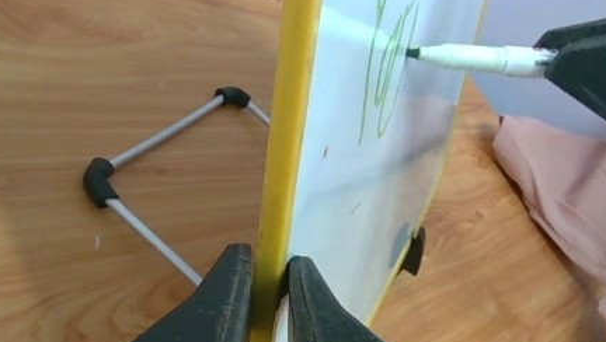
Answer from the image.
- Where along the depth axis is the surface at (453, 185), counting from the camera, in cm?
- about 57.6 cm
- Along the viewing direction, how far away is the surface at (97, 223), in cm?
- about 26.2 cm
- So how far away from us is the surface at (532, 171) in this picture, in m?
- about 0.692 m
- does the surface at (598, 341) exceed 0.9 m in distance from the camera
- nope
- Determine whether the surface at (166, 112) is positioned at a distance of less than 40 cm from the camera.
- yep
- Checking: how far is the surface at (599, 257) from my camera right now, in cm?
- about 65.4 cm
